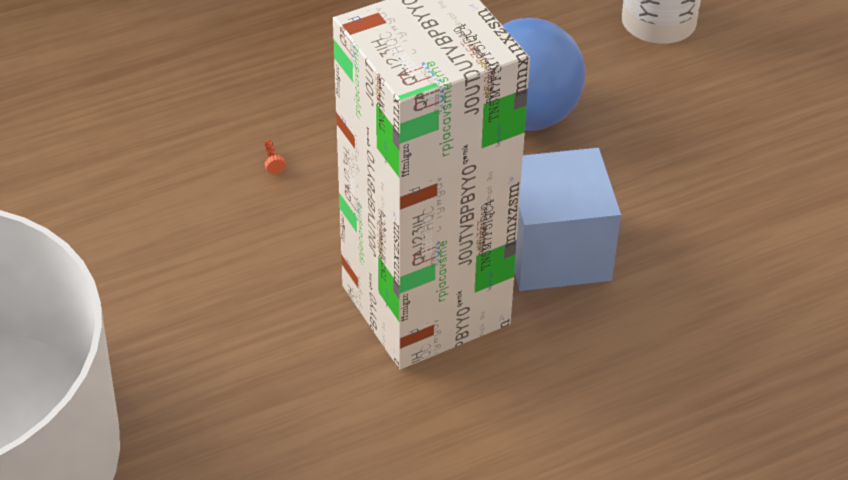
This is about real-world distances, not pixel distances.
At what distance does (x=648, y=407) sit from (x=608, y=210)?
0.353 feet

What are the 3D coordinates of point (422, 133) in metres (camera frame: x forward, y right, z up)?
(0.786, -0.001, 0.049)

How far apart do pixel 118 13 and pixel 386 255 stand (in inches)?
13.50

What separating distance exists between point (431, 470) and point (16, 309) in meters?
0.235

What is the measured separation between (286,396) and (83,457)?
126 millimetres

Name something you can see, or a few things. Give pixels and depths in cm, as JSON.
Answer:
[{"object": "block", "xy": [565, 220], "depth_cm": 90.8}, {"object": "box", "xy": [429, 170], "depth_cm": 80.6}]

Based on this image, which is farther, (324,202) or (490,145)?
(324,202)

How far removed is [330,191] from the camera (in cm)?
99.5

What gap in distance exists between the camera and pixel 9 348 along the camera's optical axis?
0.906 m

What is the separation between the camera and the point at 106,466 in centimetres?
83.7

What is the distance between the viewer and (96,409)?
0.803m

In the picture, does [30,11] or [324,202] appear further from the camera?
[30,11]

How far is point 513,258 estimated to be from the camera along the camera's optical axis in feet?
2.909

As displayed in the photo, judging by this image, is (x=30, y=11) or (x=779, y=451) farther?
(x=30, y=11)

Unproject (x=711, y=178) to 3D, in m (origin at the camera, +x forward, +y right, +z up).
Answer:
(1.006, 0.169, 0.036)

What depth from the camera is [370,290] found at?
2.954ft

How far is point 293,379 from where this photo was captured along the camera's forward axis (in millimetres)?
899

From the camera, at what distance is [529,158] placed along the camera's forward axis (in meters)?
0.940
